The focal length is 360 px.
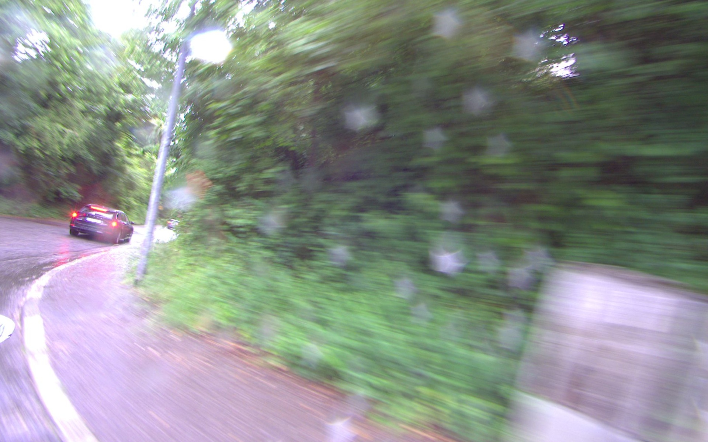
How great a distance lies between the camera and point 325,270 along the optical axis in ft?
14.4

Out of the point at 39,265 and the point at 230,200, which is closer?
the point at 230,200

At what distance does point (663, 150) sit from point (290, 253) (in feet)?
15.2

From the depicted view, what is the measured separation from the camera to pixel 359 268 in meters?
4.22

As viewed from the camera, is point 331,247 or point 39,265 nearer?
point 331,247

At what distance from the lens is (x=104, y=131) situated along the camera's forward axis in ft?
78.5

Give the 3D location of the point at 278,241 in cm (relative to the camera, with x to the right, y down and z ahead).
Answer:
(-111, 14, 526)

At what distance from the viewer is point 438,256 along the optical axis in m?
3.69

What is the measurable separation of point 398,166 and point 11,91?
60.5 ft

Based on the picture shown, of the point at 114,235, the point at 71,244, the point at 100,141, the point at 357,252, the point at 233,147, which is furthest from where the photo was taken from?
the point at 100,141

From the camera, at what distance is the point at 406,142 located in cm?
497

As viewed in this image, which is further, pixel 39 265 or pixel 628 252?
pixel 39 265

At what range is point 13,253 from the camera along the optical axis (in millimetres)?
8739

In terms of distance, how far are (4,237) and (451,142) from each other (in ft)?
44.6

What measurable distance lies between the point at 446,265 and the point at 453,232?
337mm

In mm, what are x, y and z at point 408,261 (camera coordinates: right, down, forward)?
(547, 301, 3735)

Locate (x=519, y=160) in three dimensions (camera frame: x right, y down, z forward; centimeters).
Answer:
(144, -60, 320)

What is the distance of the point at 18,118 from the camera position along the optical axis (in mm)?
15665

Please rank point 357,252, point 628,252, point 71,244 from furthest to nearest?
1. point 71,244
2. point 357,252
3. point 628,252

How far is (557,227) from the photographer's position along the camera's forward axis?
386cm

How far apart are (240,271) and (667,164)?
5.27m

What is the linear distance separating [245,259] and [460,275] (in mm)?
3139

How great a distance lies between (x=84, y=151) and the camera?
877 inches
